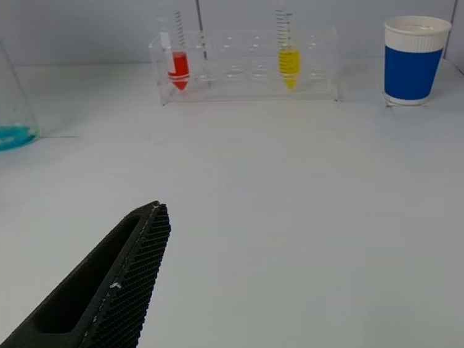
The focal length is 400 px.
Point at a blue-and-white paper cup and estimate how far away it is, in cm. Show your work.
Position in the image: (416, 33)
Opposite edges: (385, 60), (439, 61)
Size in pixels = sqrt((439 - 385)^2 + (61 - 60)^2) = 54 px
Actual size ≈ 6.2 cm
Depth = focal length * actual size / size in pixels = 400 * 6.2 / 54 = 45.9 cm
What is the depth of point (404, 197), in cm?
36.0
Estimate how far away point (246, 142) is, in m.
0.446
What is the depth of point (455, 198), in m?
0.358
